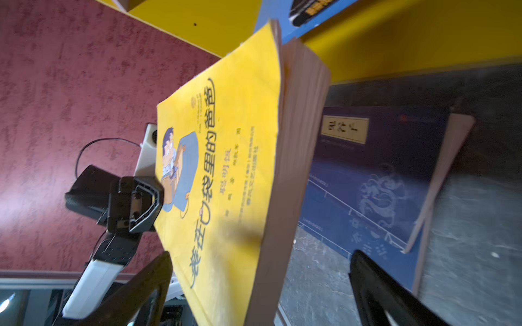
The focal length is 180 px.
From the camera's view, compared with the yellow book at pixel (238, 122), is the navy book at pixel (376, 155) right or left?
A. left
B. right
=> B
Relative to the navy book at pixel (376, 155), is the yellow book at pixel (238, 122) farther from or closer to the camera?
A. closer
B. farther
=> A
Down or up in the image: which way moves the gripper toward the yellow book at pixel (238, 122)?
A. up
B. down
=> A
